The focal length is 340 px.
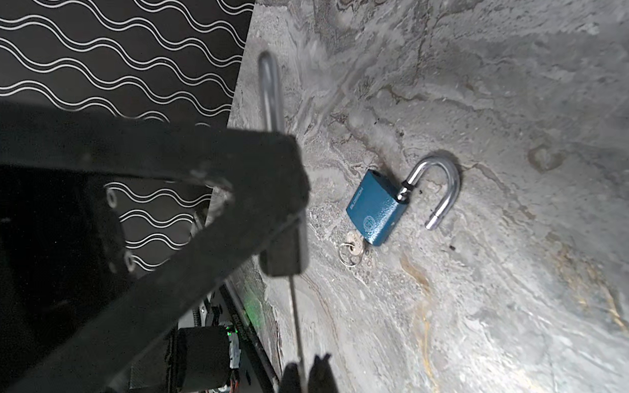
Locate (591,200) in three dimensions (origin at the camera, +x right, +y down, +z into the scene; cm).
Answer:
(11.3, 0.1, 14.1)

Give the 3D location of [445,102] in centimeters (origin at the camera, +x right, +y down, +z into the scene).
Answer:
(7.8, -5.3, 20.4)

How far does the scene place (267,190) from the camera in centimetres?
6.7

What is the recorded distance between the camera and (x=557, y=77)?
15.5 centimetres

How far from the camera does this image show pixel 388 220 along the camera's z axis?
0.218m

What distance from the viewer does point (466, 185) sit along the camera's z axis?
0.187 meters

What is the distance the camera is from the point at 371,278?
0.785ft

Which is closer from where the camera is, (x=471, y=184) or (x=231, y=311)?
(x=471, y=184)

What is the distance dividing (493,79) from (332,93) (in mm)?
150

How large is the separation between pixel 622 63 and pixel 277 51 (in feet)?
1.139

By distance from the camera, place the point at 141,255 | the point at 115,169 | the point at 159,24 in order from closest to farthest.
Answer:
the point at 115,169 < the point at 159,24 < the point at 141,255

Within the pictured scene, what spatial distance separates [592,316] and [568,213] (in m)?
0.039

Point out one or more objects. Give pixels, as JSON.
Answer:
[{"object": "thin silver key", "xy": [294, 313]}]

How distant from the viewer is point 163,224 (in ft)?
2.028

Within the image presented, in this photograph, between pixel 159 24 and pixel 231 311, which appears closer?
pixel 231 311

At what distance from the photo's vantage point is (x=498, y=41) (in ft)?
0.592

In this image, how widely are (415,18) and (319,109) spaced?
0.383 feet

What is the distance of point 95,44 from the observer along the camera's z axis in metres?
0.480
